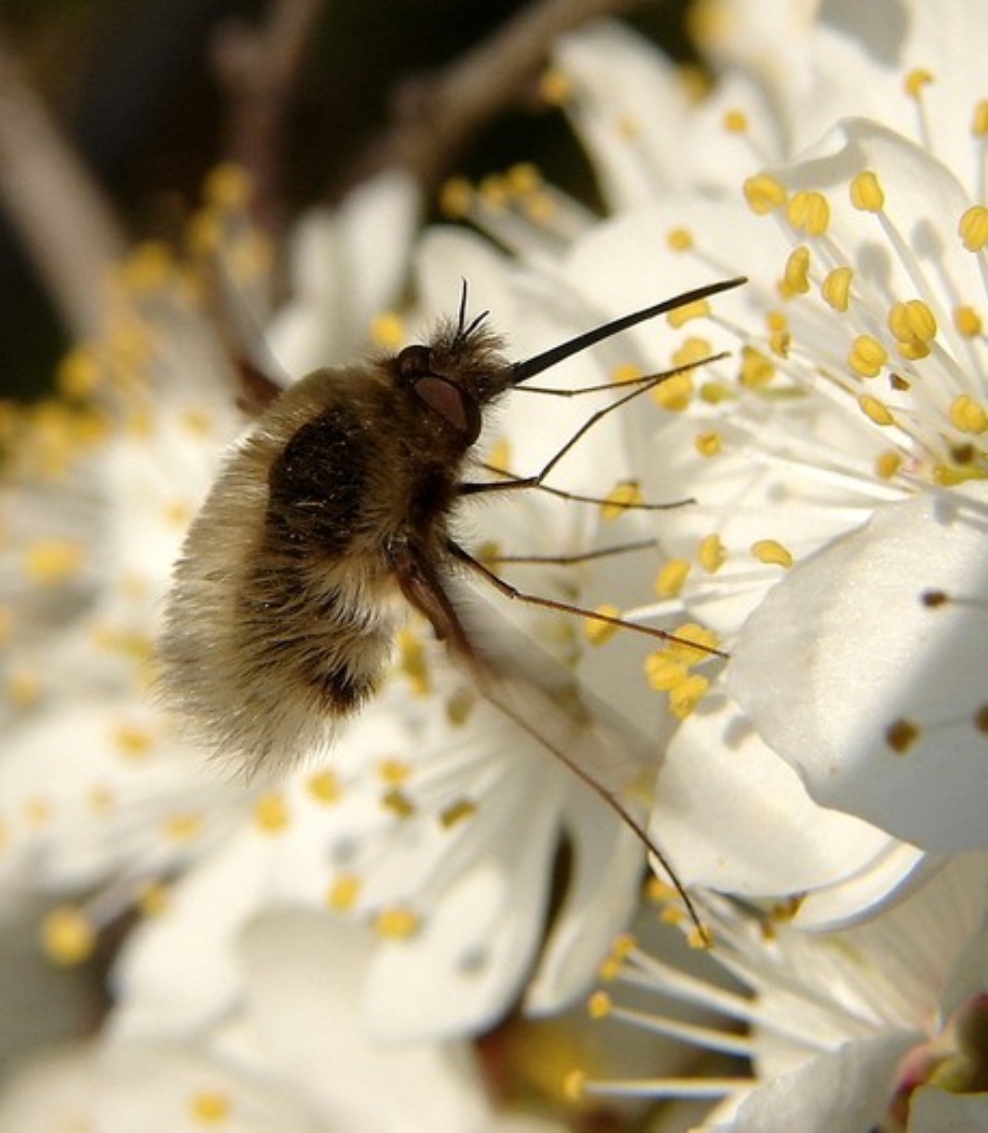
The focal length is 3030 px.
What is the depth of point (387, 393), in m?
0.074
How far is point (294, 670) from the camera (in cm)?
7.4
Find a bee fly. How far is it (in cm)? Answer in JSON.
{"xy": [348, 542], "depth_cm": 7.3}
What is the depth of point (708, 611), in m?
0.076
